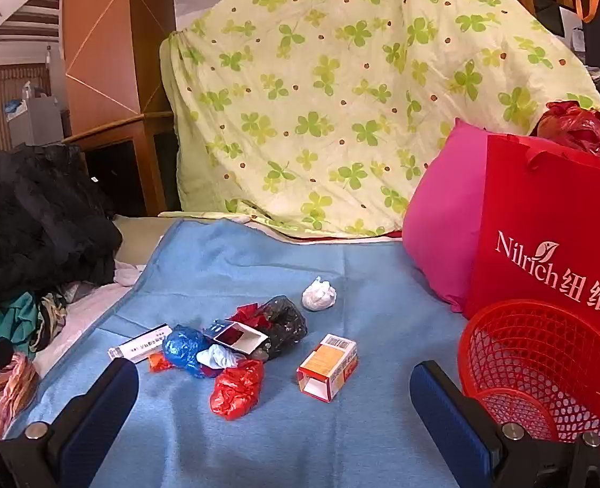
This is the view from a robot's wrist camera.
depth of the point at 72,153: 97.2 centimetres
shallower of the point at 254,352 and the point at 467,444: The point at 467,444
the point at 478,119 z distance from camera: 70.1 centimetres
